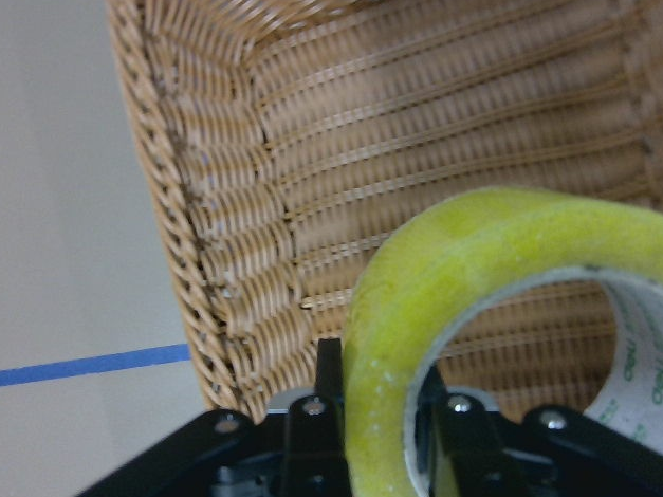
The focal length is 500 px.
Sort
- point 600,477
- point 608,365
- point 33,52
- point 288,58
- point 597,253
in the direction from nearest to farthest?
point 600,477 → point 597,253 → point 608,365 → point 288,58 → point 33,52

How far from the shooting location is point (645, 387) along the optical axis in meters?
0.171

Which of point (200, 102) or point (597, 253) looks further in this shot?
point (200, 102)

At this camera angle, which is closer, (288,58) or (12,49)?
(288,58)

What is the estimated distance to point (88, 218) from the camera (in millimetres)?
289

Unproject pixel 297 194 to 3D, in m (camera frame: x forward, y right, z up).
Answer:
(0.238, -0.016, 0.026)

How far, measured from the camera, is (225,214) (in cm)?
21.9

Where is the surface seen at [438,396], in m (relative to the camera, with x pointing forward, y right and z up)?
(0.117, 0.025, -0.035)

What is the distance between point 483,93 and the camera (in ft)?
0.714

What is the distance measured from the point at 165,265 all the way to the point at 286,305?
0.090 metres

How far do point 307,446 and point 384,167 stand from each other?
0.157 metres

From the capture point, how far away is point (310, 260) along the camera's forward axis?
23.8 centimetres

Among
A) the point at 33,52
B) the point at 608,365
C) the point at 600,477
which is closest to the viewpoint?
the point at 600,477

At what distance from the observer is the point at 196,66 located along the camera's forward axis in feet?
0.716

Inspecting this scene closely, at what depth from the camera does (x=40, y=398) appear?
0.308 metres

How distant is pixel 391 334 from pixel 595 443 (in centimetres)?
4.6

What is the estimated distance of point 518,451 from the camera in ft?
0.333

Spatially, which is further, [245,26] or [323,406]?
[245,26]

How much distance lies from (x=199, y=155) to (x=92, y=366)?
164mm

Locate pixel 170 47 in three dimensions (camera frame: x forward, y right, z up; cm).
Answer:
(20.8, -6.7, 8.4)

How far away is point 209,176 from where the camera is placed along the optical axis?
0.712 feet

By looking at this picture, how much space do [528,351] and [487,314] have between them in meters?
0.024

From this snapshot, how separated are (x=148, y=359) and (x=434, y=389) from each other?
0.219 metres
